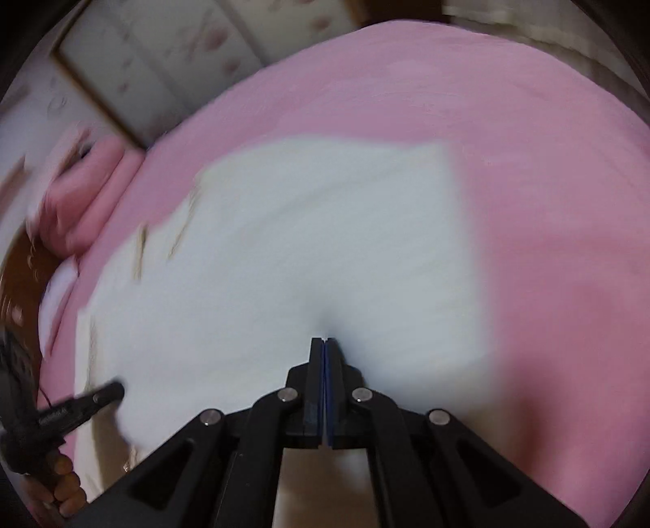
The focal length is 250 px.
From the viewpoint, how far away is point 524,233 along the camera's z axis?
9.9 centimetres

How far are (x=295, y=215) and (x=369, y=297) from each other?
79 mm

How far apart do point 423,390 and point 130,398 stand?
0.237 meters

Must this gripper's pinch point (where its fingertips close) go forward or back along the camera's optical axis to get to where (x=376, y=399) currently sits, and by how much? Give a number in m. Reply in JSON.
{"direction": "back", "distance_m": 0.054}

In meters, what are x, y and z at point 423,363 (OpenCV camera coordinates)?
(0.041, 0.036, 0.095)

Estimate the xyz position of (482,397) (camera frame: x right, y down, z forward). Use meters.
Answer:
(0.064, 0.048, 0.078)

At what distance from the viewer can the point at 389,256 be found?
0.406ft

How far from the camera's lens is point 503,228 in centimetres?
10.5

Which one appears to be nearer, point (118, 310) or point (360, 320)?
point (360, 320)

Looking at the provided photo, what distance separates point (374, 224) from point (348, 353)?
0.072 metres

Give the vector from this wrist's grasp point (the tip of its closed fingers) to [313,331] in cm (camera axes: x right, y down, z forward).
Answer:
(-0.7, -1.0, -0.6)

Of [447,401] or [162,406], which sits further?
[162,406]

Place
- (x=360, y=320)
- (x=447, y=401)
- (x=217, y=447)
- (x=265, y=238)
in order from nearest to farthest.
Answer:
(x=217, y=447) → (x=447, y=401) → (x=360, y=320) → (x=265, y=238)

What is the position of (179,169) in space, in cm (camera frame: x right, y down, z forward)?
(-31.1, -23.3, 43.0)

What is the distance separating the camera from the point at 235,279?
0.161m

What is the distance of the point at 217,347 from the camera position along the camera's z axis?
0.141 m

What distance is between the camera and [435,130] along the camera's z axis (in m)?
0.158

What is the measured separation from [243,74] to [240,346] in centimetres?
195.9

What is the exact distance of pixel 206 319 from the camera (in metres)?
0.157

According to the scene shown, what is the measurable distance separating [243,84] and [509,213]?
107.7 centimetres

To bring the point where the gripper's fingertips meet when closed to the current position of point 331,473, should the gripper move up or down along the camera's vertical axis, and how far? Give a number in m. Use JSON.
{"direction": "down", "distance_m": 0.051}

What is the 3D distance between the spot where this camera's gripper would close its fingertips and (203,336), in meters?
0.086

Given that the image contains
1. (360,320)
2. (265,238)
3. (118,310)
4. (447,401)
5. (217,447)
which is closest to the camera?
(217,447)

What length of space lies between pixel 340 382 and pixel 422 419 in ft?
0.109

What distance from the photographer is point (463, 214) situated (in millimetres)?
118

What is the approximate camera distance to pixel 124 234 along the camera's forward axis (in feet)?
1.427
